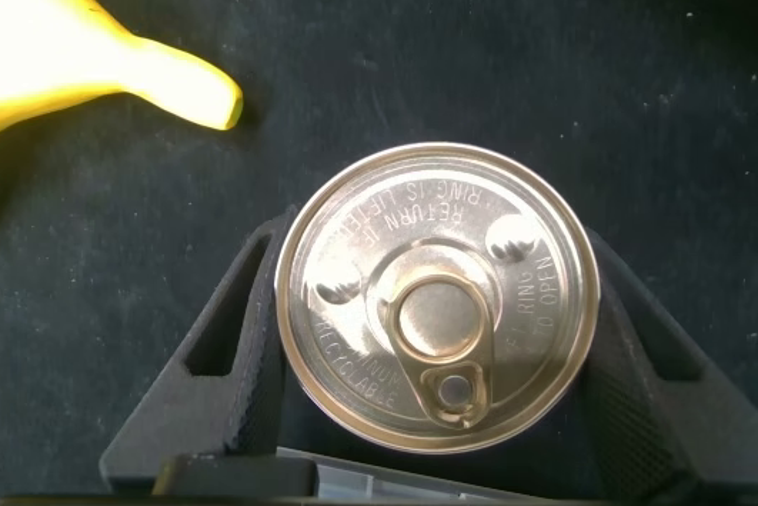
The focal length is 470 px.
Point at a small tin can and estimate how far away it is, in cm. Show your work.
Location: (438, 275)
Edge pixels: (277, 298), (598, 298)
Span in the image = 598 - 277 = 321 px
Actual span ~ 6.9 cm
Distance from the camera = focal length * actual span / span in the image = 470 * 6.9 / 321 = 10.1 cm
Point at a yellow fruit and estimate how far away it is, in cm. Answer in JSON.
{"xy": [36, 50], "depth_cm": 9.5}
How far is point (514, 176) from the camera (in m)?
0.096
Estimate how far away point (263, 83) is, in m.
0.117
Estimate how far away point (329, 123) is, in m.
0.119
